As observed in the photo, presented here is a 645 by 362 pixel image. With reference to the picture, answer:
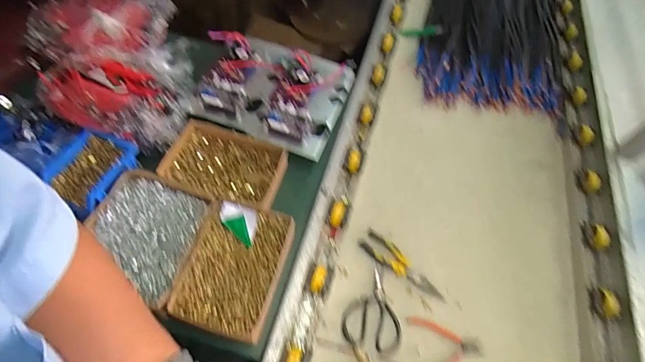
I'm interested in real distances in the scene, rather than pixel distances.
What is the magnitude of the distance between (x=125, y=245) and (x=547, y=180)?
93.0 centimetres

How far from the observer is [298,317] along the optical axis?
0.648m

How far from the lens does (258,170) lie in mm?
748

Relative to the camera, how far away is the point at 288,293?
0.632 meters

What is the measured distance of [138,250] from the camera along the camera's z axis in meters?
0.620

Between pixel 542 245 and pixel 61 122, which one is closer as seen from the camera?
pixel 61 122

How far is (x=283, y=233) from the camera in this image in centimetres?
64.5

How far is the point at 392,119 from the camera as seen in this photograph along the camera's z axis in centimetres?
94.7

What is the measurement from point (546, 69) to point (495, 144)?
0.384 metres

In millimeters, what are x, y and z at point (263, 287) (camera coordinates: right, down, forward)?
(-97, 176, 597)

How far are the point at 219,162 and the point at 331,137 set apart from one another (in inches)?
9.36

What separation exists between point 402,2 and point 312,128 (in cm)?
71.8

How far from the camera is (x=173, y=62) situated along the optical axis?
0.793m

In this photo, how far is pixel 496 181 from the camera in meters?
0.891

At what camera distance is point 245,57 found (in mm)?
833

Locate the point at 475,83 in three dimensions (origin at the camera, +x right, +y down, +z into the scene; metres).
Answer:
(0.448, -0.283, 1.063)

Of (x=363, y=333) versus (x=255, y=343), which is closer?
(x=255, y=343)

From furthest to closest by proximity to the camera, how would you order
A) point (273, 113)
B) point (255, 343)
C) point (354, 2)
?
point (354, 2) > point (273, 113) > point (255, 343)

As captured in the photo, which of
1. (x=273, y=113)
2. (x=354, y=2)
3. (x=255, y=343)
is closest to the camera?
(x=255, y=343)

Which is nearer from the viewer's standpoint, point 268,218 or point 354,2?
point 268,218

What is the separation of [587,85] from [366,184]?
72.8 cm

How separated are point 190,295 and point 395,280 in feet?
1.292

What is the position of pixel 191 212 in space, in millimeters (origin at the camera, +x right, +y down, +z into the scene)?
(-240, 59, 667)
